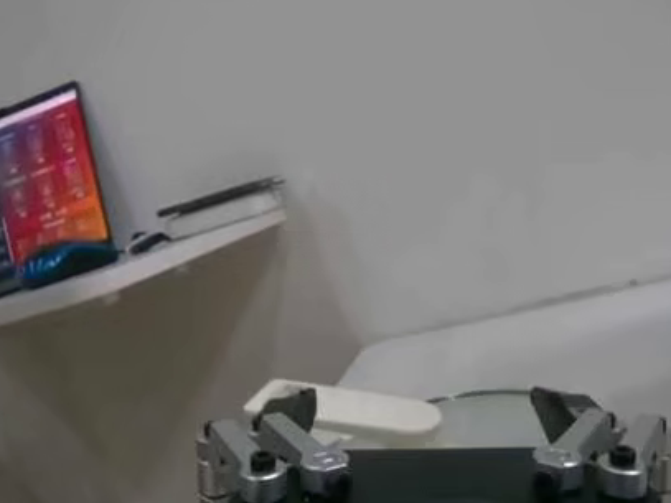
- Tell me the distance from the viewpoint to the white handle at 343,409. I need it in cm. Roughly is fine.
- 36 cm
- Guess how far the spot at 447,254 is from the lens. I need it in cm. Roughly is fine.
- 69 cm
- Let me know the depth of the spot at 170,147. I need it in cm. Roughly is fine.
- 78 cm
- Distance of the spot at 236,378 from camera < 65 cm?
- No
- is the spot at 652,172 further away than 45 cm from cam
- Yes
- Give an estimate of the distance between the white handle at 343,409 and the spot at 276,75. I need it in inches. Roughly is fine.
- 19 in
